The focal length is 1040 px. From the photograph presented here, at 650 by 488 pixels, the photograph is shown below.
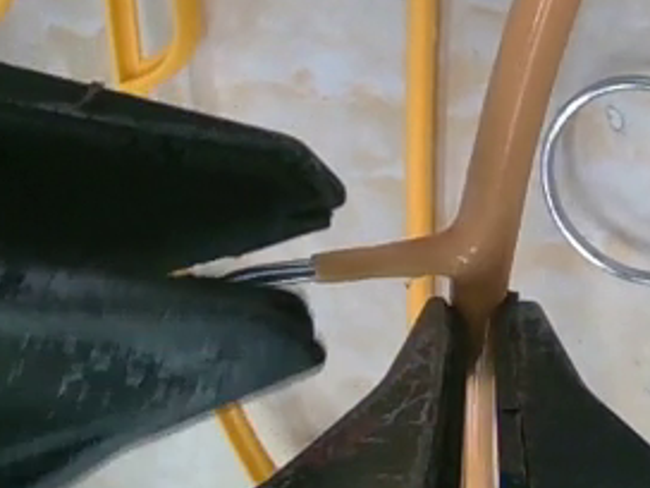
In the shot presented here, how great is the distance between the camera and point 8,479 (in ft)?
0.420

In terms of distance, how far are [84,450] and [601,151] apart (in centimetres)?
14.2

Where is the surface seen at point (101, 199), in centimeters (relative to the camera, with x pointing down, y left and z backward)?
(-0.5, 2.5, -12.8)

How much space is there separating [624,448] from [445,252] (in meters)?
0.052

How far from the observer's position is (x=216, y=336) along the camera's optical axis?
0.108 meters

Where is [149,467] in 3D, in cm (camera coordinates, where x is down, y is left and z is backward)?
(8.1, 6.2, -40.4)

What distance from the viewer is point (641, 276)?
0.761 ft

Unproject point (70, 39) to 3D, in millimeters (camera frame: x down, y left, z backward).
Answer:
(-61, 74, -323)

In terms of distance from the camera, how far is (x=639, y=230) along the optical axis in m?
0.229

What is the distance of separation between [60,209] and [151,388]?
2.8 cm

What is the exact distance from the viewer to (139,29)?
302mm

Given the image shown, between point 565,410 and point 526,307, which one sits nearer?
point 565,410

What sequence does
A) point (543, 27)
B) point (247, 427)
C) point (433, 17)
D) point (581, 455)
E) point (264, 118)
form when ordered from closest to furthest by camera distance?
1. point (581, 455)
2. point (543, 27)
3. point (433, 17)
4. point (264, 118)
5. point (247, 427)

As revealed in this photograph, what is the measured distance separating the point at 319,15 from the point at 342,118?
27 millimetres

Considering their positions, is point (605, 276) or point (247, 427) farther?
point (247, 427)

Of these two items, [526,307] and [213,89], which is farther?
[213,89]

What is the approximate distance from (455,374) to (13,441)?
0.158 feet

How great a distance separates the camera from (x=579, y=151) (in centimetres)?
23.0

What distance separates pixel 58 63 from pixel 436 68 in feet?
0.462

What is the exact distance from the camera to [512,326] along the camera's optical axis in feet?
0.410

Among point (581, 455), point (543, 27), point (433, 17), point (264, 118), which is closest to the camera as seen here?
point (581, 455)

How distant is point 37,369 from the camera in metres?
0.110

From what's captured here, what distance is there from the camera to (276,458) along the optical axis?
352 mm
